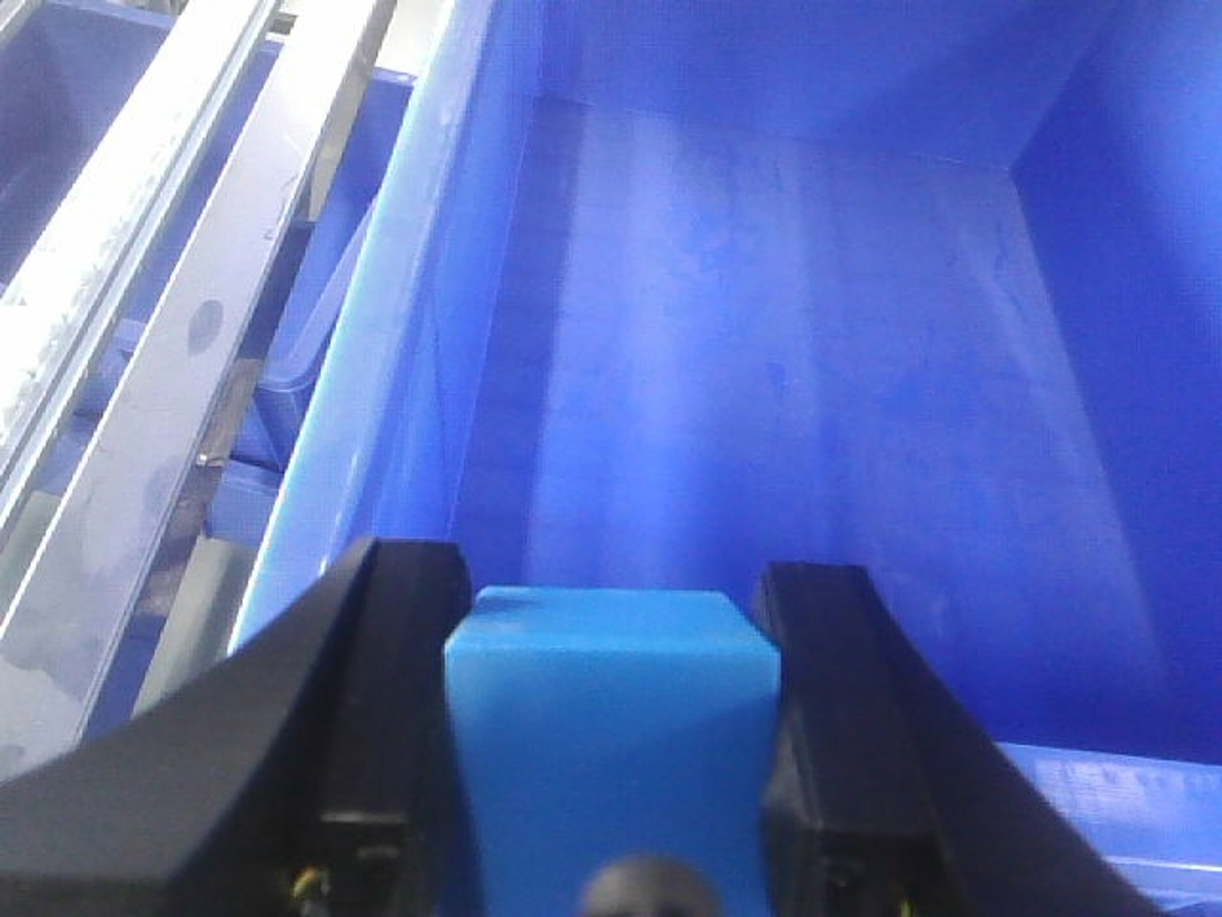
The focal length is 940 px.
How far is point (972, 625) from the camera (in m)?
0.40
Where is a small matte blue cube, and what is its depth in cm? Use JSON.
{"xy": [611, 747], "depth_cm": 9.6}
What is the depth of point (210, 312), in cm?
42.6
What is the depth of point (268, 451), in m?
0.80
